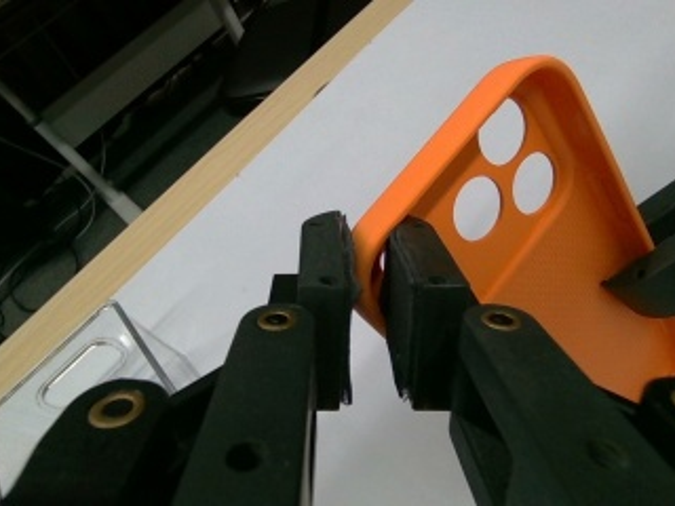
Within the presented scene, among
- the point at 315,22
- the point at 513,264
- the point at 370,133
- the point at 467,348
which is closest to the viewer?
the point at 467,348

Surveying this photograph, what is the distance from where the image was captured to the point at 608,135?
31.2 cm

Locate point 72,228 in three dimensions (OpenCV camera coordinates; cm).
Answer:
(-95.9, -8.8, 164.4)

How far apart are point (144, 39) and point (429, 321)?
1787mm

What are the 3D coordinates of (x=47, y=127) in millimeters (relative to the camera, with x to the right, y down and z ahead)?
(-898, -389, 1402)

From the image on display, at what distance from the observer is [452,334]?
80mm

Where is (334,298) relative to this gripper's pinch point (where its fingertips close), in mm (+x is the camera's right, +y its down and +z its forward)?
(-10, 6, -31)

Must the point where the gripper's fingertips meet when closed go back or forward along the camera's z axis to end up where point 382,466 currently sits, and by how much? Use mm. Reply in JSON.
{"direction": "forward", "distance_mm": 127}

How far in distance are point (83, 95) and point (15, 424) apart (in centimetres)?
149.0

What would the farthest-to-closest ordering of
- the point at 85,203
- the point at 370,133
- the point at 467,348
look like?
the point at 85,203, the point at 370,133, the point at 467,348

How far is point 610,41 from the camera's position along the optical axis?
14.38 inches

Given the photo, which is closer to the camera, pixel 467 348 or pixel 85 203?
pixel 467 348

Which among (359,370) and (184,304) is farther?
(184,304)

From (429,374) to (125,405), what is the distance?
50mm

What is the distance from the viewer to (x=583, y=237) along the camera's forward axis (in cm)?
13.0

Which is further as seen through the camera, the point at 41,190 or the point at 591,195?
the point at 41,190

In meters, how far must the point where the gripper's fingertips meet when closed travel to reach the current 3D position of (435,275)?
0.03

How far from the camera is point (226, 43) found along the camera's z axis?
2.14m

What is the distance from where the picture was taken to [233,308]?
1.105ft

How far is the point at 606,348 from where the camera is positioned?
6.01 inches

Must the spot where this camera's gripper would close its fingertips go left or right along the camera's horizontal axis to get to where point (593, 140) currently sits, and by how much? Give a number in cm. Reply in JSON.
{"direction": "right", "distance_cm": 5.5}

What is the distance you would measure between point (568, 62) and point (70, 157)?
1.53 metres

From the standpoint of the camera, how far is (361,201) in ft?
1.17

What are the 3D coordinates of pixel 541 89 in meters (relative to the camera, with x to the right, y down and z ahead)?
(0.050, -0.040, 0.113)

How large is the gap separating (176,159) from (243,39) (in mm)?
730

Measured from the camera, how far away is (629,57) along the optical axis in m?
0.35

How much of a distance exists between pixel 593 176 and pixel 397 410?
0.17 meters
